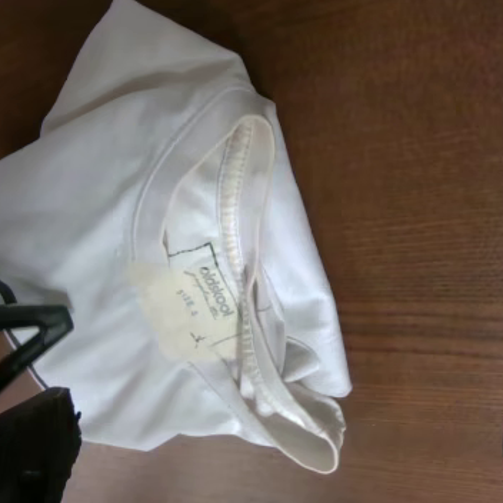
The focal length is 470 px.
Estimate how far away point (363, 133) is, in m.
0.216
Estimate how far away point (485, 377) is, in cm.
22.5
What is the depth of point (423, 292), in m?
0.226
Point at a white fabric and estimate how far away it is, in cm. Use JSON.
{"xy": [145, 202], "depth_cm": 21.6}
